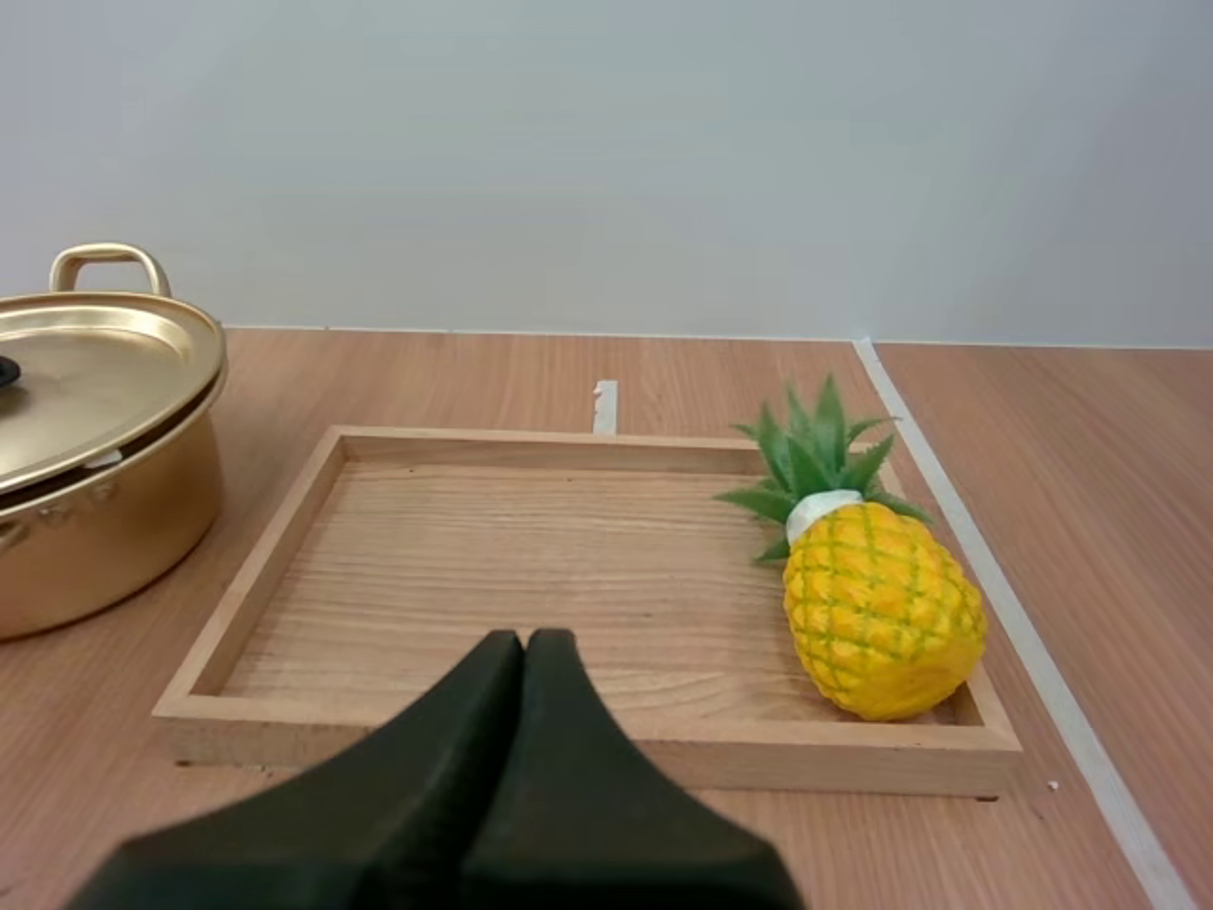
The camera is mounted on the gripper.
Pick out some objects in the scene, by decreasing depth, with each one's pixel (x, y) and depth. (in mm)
- wooden tray: [393, 552]; 300 mm
- gold pot lid: [84, 376]; 284 mm
- gold pot: [110, 469]; 244 mm
- yellow toy pineapple: [886, 622]; 208 mm

